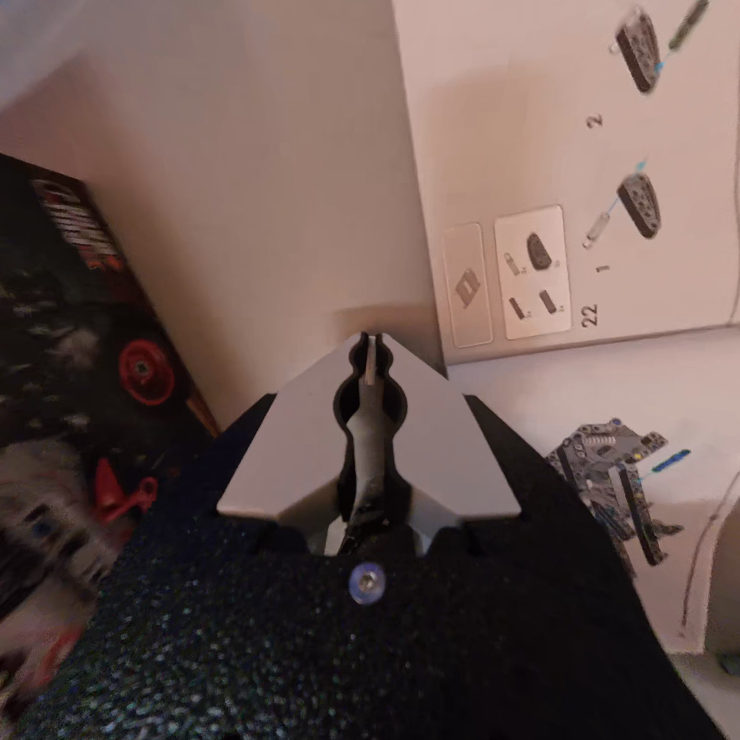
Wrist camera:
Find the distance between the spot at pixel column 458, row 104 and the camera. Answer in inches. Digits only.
5.1
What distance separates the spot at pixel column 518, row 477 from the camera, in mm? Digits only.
72
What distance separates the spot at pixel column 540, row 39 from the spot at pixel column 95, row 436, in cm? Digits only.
22.9
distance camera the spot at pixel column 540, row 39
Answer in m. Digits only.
0.120
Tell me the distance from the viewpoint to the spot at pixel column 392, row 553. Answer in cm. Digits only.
14.9
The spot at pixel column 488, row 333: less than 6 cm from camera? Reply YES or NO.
NO
